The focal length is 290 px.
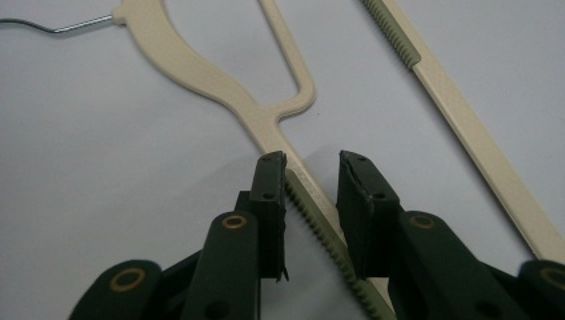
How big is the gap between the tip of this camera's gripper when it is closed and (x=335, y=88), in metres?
0.037

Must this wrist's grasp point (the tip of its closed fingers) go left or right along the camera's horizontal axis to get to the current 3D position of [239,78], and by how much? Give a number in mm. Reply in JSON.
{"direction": "left", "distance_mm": 27}

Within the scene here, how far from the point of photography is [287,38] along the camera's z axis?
125 millimetres

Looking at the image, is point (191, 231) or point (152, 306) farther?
point (191, 231)

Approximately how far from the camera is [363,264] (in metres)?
0.075

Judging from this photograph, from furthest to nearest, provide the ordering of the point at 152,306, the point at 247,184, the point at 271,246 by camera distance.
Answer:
the point at 247,184
the point at 271,246
the point at 152,306

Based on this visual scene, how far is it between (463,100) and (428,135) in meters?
0.022

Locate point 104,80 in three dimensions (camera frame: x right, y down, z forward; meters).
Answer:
(-0.072, -0.032, 0.116)

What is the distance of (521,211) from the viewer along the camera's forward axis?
0.095m

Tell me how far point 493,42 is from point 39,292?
19.7 centimetres

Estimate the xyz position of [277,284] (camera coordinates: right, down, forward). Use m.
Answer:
(-0.002, 0.037, 0.086)

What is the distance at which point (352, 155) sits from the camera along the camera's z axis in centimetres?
9.0

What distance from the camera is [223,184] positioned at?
97mm

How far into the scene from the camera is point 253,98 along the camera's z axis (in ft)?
0.368

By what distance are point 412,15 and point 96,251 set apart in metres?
0.161

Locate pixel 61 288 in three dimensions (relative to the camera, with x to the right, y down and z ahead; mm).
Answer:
(-66, 38, 86)

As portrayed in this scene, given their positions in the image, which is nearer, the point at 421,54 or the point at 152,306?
the point at 152,306

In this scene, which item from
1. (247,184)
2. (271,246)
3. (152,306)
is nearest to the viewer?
(152,306)

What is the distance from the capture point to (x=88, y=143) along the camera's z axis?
103 mm

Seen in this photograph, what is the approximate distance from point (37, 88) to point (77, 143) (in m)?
0.035

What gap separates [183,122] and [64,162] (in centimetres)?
4.3

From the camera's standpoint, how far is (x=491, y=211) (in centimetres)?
9.7

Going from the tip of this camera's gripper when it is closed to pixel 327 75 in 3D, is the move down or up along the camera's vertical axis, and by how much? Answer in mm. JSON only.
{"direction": "up", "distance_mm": 42}

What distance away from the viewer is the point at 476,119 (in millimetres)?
107

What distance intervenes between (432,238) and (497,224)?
5.3 cm

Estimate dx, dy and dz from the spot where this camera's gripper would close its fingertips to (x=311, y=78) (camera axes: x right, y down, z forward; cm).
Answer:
(0.2, -4.0, 0.1)

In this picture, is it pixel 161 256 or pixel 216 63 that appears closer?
pixel 161 256
